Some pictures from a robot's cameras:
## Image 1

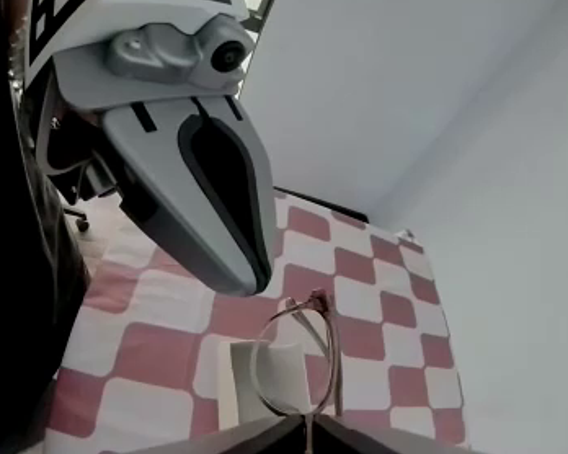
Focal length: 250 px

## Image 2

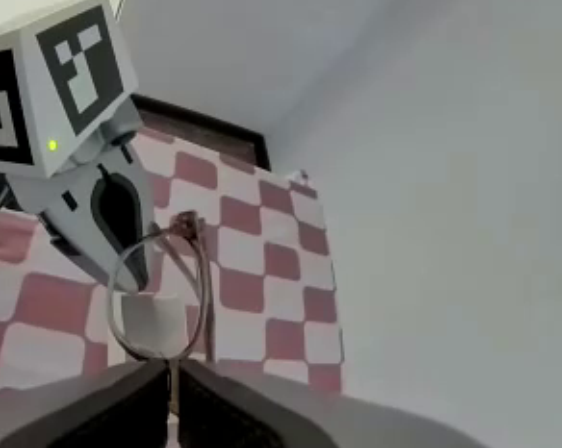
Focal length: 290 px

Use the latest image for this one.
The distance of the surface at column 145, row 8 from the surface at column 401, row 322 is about 62.8 inches.
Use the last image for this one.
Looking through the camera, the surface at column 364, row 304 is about 46.4 inches away.
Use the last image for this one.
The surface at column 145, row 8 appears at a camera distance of 38.2 inches.
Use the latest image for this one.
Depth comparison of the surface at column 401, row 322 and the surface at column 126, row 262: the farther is the surface at column 401, row 322.
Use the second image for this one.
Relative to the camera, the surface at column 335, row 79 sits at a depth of 58.2 inches.
